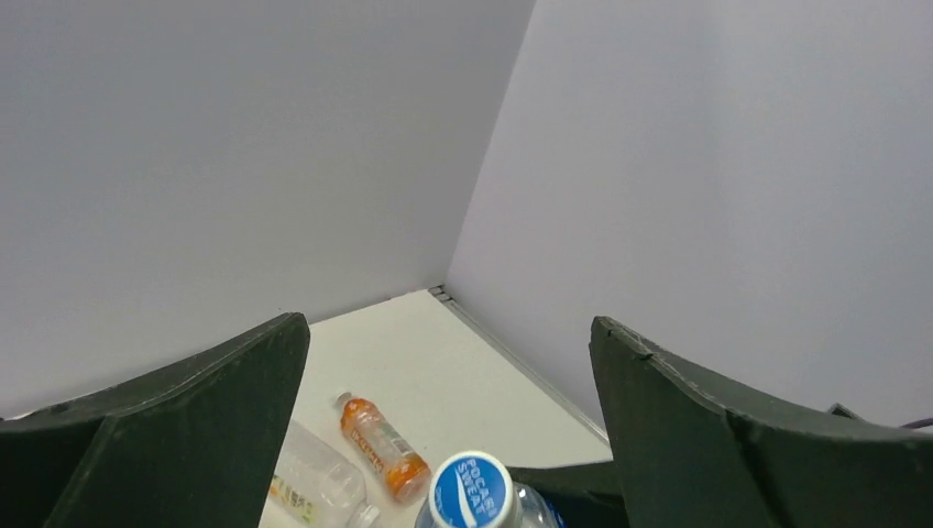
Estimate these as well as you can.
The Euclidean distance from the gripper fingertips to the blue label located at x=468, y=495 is 2.4 inches.
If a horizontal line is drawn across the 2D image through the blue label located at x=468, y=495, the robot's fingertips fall above it.
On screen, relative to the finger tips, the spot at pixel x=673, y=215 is higher.
